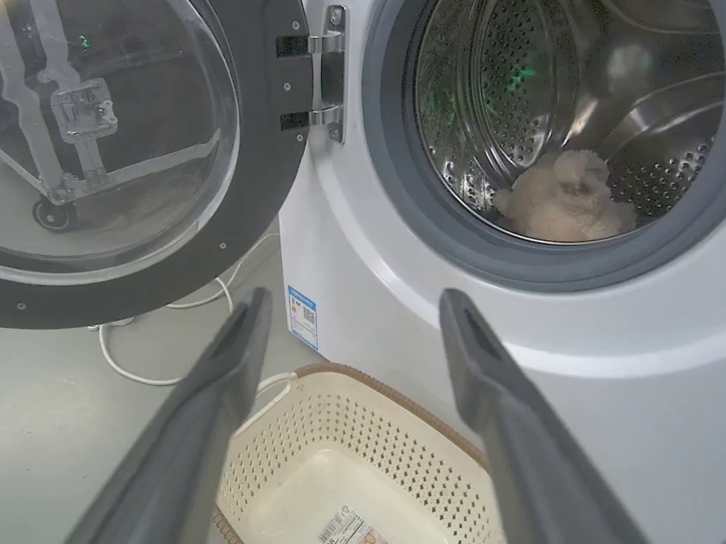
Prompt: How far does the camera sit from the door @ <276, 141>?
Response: Roughly 45.8 centimetres.

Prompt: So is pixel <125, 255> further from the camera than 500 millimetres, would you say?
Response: no

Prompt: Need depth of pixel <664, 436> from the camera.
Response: Looks like 37.3 centimetres.

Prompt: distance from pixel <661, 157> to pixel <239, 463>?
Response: About 72.1 centimetres apart.

